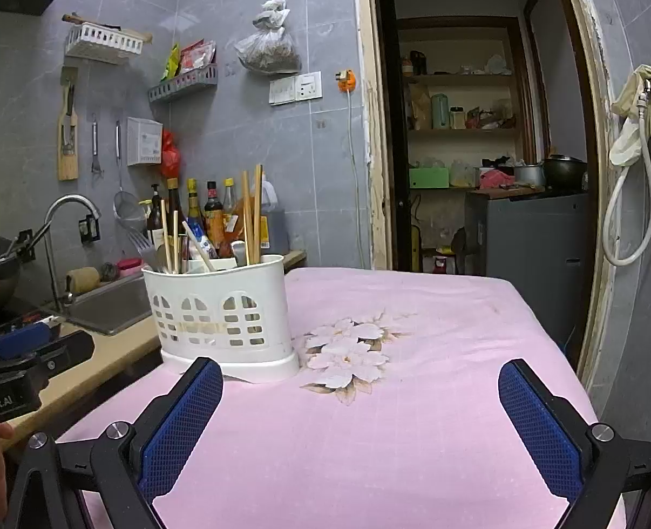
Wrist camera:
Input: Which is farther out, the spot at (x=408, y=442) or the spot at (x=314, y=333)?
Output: The spot at (x=314, y=333) is further.
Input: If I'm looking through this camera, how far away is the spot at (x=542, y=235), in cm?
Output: Its depth is about 108.8 cm.
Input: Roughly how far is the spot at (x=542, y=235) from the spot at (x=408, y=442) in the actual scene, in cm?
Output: Around 118.4 cm, point to point.
